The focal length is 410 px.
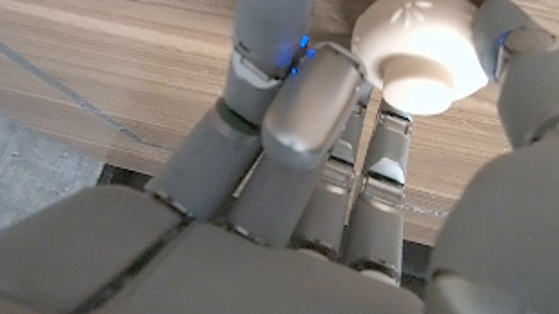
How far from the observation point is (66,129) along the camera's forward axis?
0.569m

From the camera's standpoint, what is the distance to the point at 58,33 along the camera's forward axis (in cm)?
27.1

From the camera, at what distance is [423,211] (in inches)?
16.28

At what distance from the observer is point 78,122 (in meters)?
0.500

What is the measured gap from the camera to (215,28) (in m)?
0.201

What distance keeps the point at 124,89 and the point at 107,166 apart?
0.514 m

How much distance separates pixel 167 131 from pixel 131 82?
0.349ft

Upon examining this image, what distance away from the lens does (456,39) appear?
0.380 ft

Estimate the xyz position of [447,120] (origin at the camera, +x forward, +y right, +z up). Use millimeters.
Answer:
(210, 93, 19)

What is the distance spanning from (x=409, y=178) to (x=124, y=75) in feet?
0.741

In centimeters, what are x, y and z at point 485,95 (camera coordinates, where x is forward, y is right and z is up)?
(17.3, 9.5, 2.6)

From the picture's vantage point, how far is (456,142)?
231mm

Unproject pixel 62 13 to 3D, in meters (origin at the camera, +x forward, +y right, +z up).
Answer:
(0.241, -0.113, 0.072)

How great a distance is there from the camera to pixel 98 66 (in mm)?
302

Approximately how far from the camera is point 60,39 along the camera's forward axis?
27.8 centimetres
